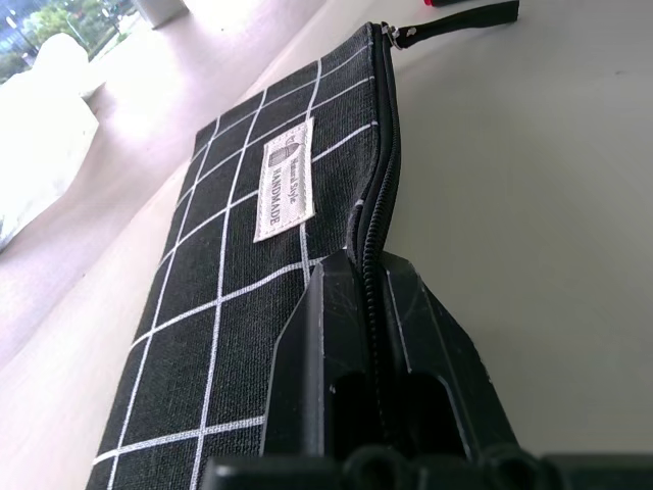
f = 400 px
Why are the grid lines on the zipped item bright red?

They're not red; they're white.

Compute the depth of the spot at (x=77, y=377) in camera coordinates.

approx. 0.167 m

The pouch at (x=255, y=234) — depth?

approx. 0.136 m

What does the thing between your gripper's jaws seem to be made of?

It seems to be made of woven fabric.

From where this photo was taken, how far away is the spot at (x=85, y=381)?

approx. 0.163 m

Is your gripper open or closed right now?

It's closed on the zipped edge of a checked pouch.

